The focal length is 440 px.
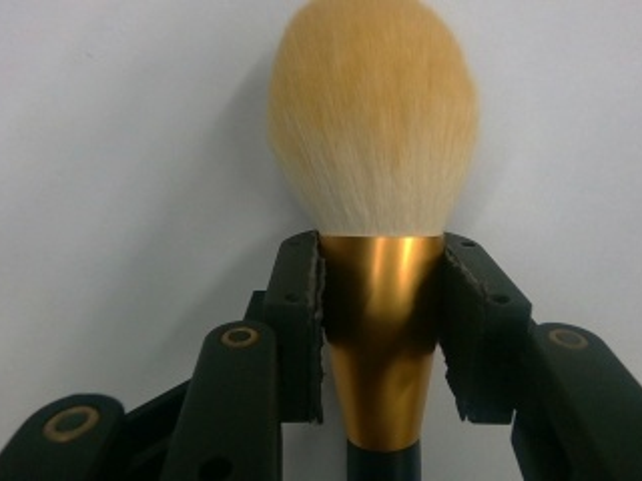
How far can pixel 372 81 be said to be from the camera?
0.068m

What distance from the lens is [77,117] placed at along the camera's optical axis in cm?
12.3

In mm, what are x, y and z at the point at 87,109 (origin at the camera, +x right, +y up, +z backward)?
(-65, 37, -123)

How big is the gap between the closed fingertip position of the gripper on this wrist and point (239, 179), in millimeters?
45

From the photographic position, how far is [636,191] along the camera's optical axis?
0.384ft

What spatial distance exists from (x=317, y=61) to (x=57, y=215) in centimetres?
9.1

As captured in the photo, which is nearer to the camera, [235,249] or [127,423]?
[127,423]

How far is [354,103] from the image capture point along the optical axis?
0.226 ft

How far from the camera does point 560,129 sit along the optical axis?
118 millimetres

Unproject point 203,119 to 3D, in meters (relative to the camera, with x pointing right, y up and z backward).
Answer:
(-0.032, 0.034, -0.122)

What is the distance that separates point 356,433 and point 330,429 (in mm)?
22

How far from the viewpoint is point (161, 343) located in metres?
0.120

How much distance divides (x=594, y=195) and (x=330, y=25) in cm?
9.0

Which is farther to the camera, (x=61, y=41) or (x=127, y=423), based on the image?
(x=61, y=41)

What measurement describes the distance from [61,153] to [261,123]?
5.6cm

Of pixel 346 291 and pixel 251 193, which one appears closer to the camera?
pixel 346 291

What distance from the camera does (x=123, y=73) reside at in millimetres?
123

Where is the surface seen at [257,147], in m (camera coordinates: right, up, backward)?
(-0.017, 0.026, -0.121)

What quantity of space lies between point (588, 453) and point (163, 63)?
0.423 feet

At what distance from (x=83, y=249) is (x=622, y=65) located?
159 mm

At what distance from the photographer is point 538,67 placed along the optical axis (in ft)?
0.392

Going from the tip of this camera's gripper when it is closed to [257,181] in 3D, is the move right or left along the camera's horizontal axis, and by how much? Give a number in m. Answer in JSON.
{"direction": "left", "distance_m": 0.032}

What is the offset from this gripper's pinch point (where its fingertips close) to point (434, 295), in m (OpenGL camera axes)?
(0.008, -0.003, 0.030)

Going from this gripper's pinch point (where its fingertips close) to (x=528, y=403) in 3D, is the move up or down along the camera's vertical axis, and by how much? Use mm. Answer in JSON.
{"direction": "down", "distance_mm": 17}

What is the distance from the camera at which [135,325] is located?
4.73 inches
